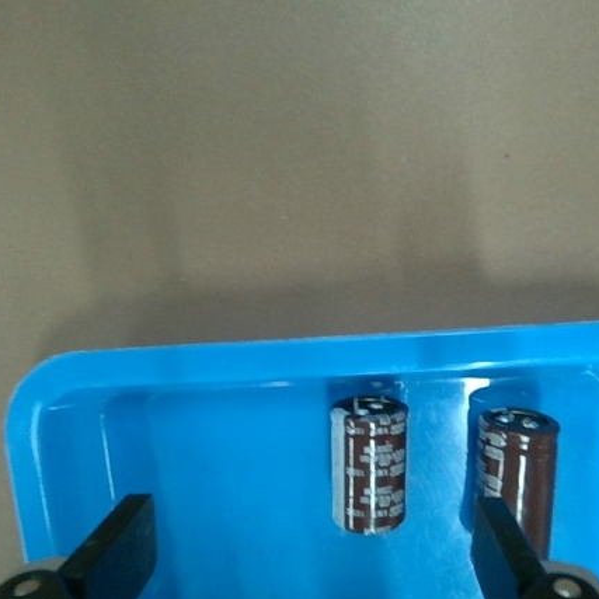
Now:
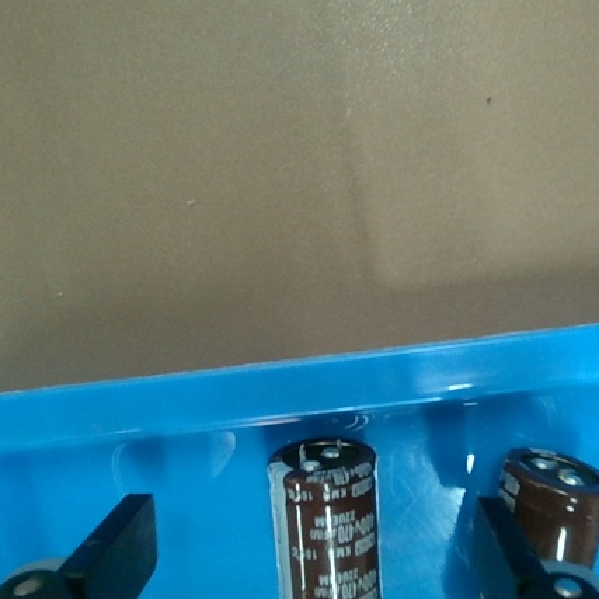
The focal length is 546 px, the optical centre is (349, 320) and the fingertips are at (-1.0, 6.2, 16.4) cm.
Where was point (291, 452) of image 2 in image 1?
[348, 403]
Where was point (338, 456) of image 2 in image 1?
[382, 408]
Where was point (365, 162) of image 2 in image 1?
[413, 196]
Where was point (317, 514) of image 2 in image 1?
[365, 444]
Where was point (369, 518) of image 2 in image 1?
[401, 451]
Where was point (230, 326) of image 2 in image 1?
[306, 309]
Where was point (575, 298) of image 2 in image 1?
[563, 303]
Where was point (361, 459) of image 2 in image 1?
[398, 410]
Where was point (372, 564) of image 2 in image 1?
[401, 485]
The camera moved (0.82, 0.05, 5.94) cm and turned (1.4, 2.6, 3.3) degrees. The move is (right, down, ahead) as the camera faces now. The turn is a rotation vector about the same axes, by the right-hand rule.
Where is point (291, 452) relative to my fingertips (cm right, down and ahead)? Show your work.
In image 1: (348, 403)
Lens distortion: small
Without the rotation = (348, 403) rotated by (-1.4, -2.6, -3.3) degrees = (328, 417)
Disparity in x = 328 - 291 = 37 px
Pixels from centre = 328 - 349 = -21 px
Depth = (focal length · move right - pixels from centre · move ahead) / disparity = (546 · 0.82 - (-21) · 5.94) / 37 = (447.72 - (-124.74)) / 37 = 572.46 / 37 = 15.5 cm
Right of the camera = (x - centre x) · depth / focal length = (291 - 349) · 15.5 / 546 = -1.6 cm
Down from the camera = (y - centre y) · depth / focal length = (452 - 320) · 15.5 / 546 = 3.7 cm
From the fingertips = (right, down, depth) - fingertips = (-1.6, 3.7, 15.5) - (-1.0, 6.2, 16.4) = (-0.6, -2.5, -0.9) cm
Between the fingers? no
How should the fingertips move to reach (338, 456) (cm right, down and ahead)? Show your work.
In image 1: (382, 408)
Lens distortion: small
Without the rotation = (382, 408) rotated by (-1.4, -2.6, -3.3) degrees = (363, 420)
Disparity in y = 420 - 456 = -36 px
Pixels from centre = 420 - 320 = 100 px
Depth = (focal length · move down - pixels from centre · move ahead) / disparity = (546 · 0.05 - 100 · 5.94) / (-36) = (27.3 - 594) / (-36) = -566.7 / (-36) = 15.7 cm
Right of the camera = (x - centre x) · depth / focal length = (338 - 349) · 15.7 / 546 = -0.3 cm
Down from the camera = (y - centre y) · depth / focal length = (456 - 320) · 15.7 / 546 = 3.9 cm
From the fingertips = (right, down, depth) - fingertips = (-0.3, 3.9, 15.7) - (-1.0, 6.2, 16.4) = (0.7, -2.3, -0.7) cm
Between the fingers? no
